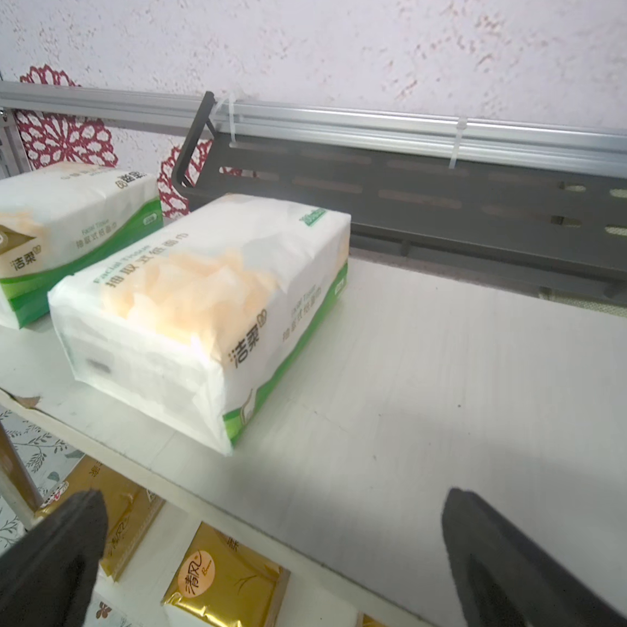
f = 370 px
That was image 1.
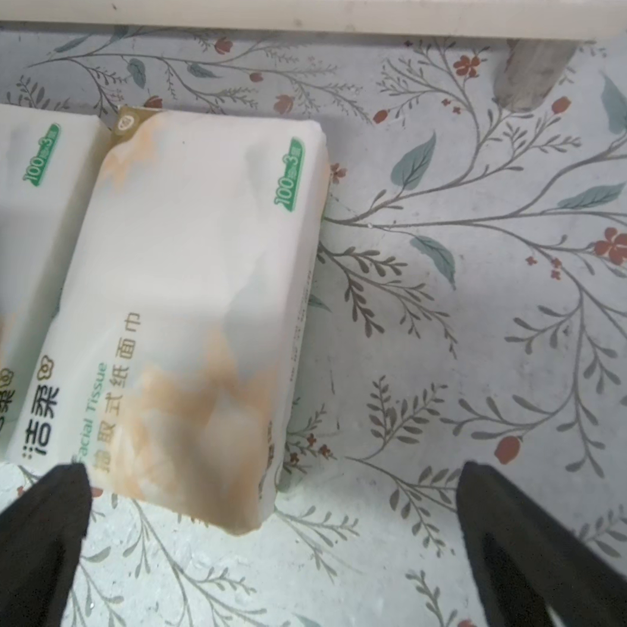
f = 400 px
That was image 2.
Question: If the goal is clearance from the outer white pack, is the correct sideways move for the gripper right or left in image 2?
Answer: right

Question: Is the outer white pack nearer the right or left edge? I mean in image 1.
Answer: left

